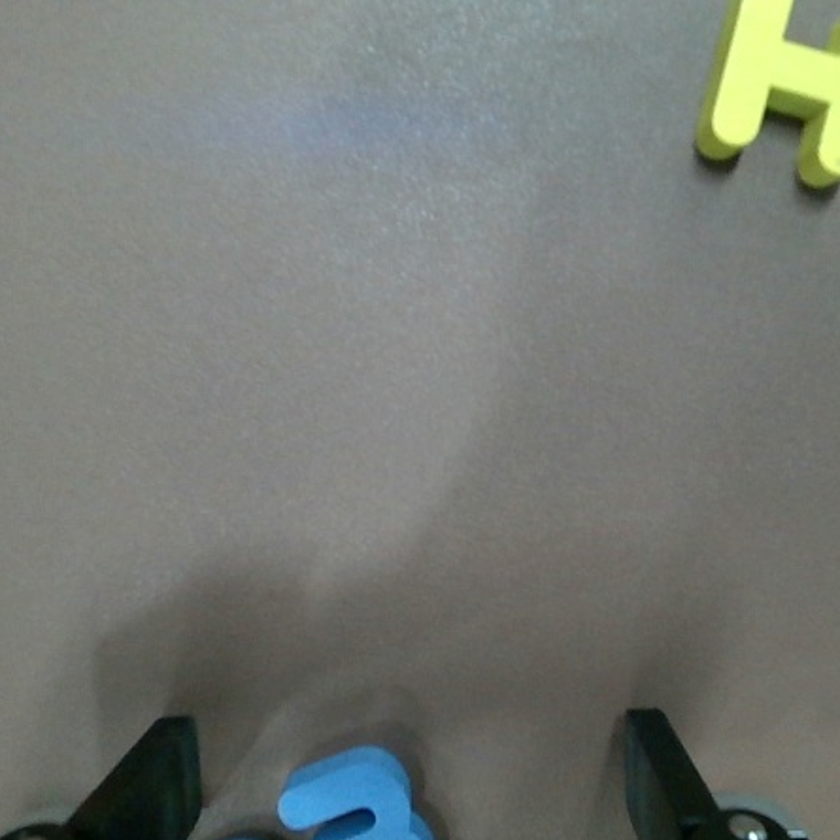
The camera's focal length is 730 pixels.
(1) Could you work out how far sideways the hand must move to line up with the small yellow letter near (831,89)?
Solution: 7.7 cm to the right, more or less.
